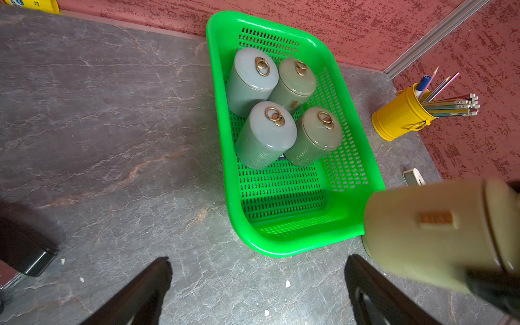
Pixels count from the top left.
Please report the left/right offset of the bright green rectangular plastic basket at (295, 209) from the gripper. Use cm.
That's 7.0 centimeters to the right.
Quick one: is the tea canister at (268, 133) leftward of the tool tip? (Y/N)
N
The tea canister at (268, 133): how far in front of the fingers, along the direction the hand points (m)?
Approx. 0.185 meters.
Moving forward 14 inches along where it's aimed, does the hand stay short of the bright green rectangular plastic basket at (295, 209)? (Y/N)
N
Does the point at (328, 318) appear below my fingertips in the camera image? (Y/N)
Y.
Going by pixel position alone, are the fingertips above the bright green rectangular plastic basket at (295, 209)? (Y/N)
N.
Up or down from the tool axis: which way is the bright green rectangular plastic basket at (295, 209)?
Shift down.
